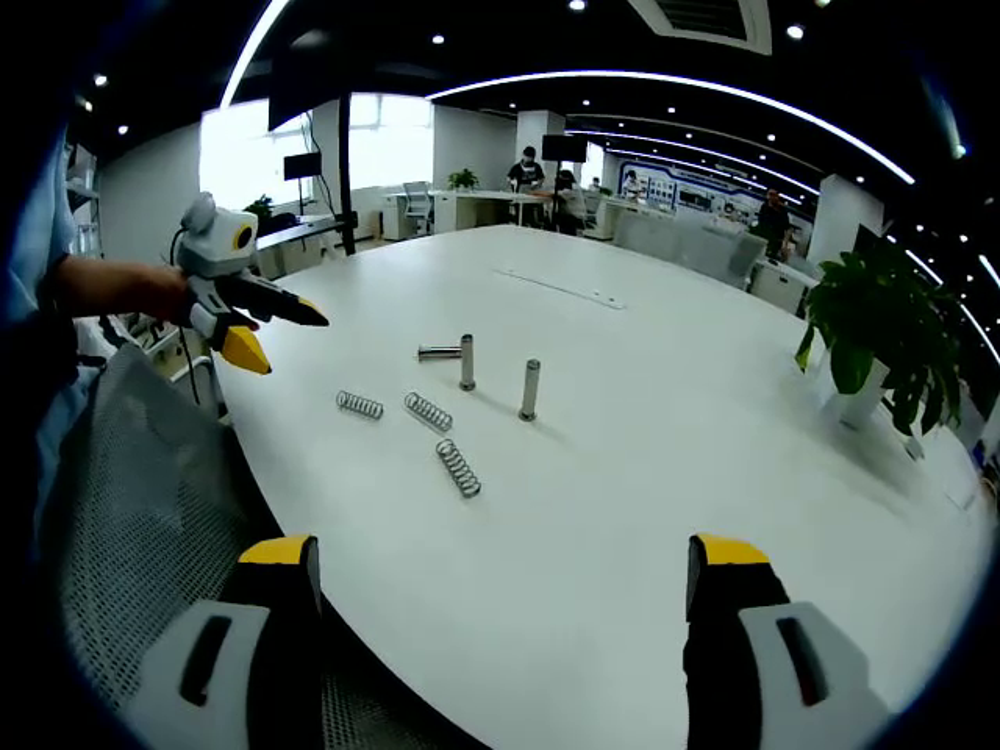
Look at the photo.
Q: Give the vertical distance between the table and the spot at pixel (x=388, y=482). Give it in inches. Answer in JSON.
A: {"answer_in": 0.0}
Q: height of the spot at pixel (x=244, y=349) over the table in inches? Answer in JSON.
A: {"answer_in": 4.1}
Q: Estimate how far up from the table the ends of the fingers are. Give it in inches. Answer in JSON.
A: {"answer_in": 3.1}
